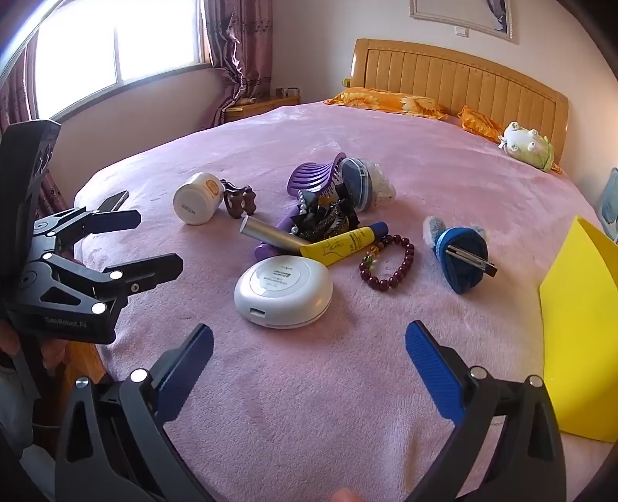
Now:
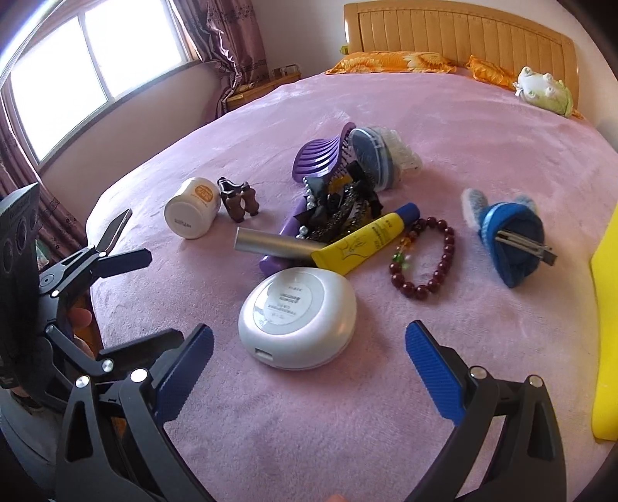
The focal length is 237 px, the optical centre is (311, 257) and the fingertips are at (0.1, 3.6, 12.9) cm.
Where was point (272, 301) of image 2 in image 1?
[267, 275]
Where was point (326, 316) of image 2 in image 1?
[310, 288]
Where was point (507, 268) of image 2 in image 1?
[454, 276]
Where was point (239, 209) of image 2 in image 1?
[239, 208]
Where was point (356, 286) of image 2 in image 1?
[332, 276]
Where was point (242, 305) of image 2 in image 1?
[239, 277]
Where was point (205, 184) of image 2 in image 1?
[213, 180]
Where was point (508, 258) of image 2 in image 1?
[455, 268]
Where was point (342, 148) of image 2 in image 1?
[332, 172]
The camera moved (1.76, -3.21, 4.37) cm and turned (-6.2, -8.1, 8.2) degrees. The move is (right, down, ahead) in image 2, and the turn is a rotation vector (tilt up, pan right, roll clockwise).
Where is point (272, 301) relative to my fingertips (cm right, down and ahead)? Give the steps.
In image 1: (267, 275)
Lens distortion: small
With the camera's turn undone = (267, 275) rotated by (6.2, 8.1, -8.2) degrees = (302, 253)
Parallax in y = 253 - 301 = -48 px
Pixels from centre = 253 - 257 = -4 px
Depth = (focal length * move down - pixels from centre * move ahead) / parallax = (237 * (-3.21) - (-4) * 4.37) / (-48) = (-760.77 - (-17.48)) / (-48) = -743.29 / (-48) = 15.5 cm
Right of the camera = (x - centre x) * depth / focal length = (272 - 311) * 15.5 / 237 = -2.6 cm
Down from the camera = (y - centre y) * depth / focal length = (301 - 257) * 15.5 / 237 = 2.9 cm
Offset = (right, down, depth) - fingertips = (-2.6, 2.9, 15.5) - (0.1, 3.6, 12.9) = (-2.7, -0.7, 2.6) cm
Between the fingers? no
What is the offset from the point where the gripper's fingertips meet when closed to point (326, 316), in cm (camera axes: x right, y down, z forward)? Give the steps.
In image 1: (310, 288)
Lens distortion: small
With the camera's turn undone = (310, 288) rotated by (6.2, 8.1, -8.2) degrees = (346, 260)
Parallax in y = 260 - 316 = -56 px
Pixels from centre = 260 - 257 = 3 px
Depth = (focal length * move down - pixels from centre * move ahead) / parallax = (237 * (-3.21) - 3 * 4.37) / (-56) = (-760.77 - 13.11) / (-56) = -773.88 / (-56) = 13.8 cm
Right of the camera = (x - centre x) * depth / focal length = (326 - 311) * 13.8 / 237 = 0.9 cm
Down from the camera = (y - centre y) * depth / focal length = (316 - 257) * 13.8 / 237 = 3.4 cm
Offset = (right, down, depth) - fingertips = (0.9, 3.4, 13.8) - (0.1, 3.6, 12.9) = (0.8, -0.2, 0.9) cm
Between the fingers? maybe
